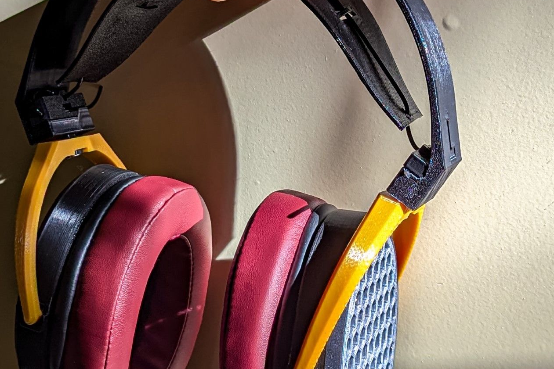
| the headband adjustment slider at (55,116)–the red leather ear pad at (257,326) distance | 12.0 centimetres |
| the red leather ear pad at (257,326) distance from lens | 24.8 centimetres |
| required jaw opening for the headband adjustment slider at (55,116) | 2.8 centimetres |
